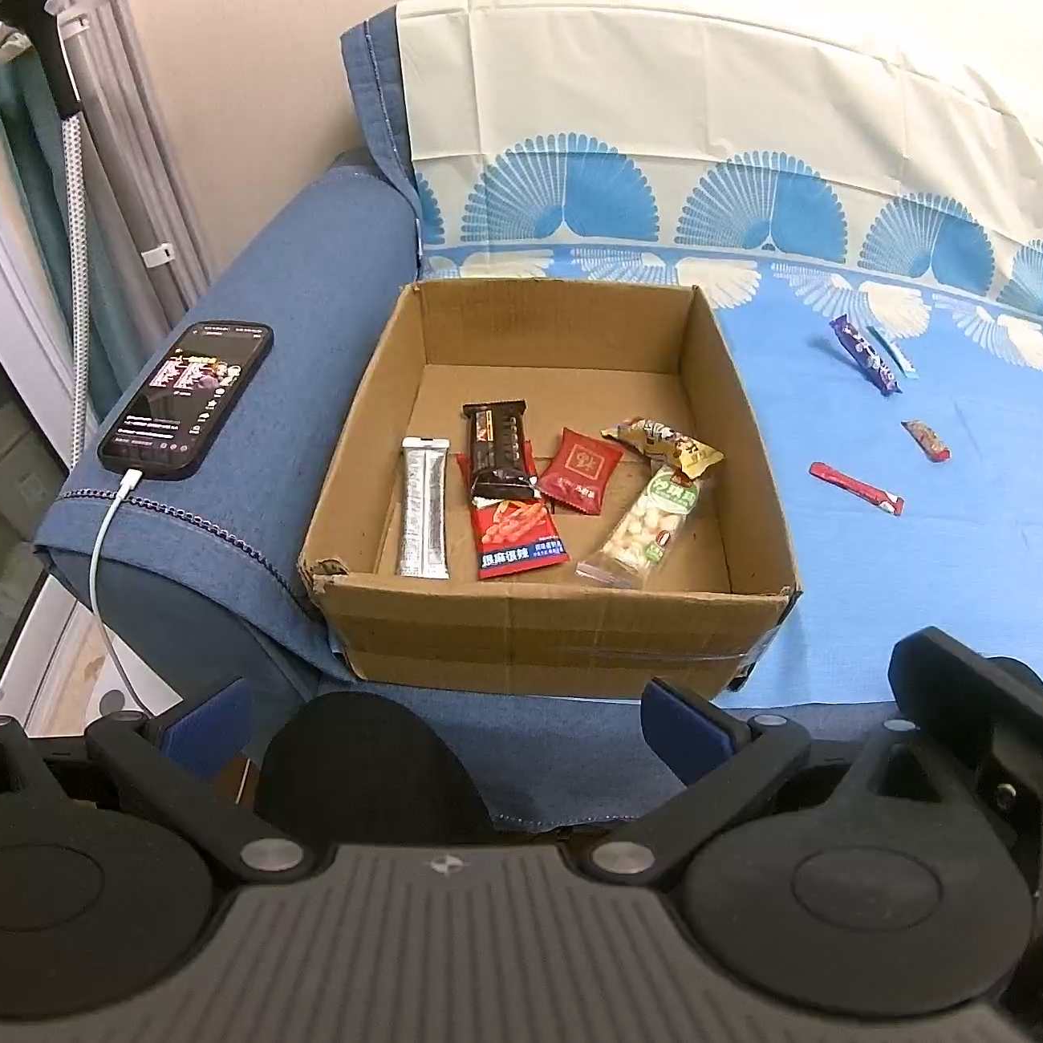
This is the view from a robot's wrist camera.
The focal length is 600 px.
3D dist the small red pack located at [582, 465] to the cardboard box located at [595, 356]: 15.9 cm
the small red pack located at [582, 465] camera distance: 48.4 cm
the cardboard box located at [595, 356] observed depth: 57.5 cm
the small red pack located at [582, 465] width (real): 4.9 cm
